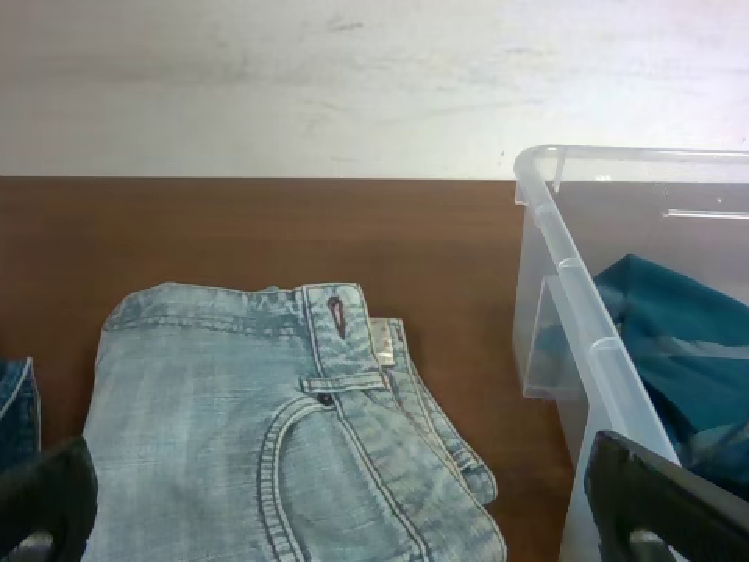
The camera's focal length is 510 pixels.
Prompt: If the camera swivels sideways, in which direction, right or left, does the dark garment seen at 746,403 get centred before it is lost?
Response: right

Prompt: If a pan meant to centre the container seen at 729,216 went the right way but far too far, which edge of the view would the container seen at 729,216 drift toward, right or left?
Response: left

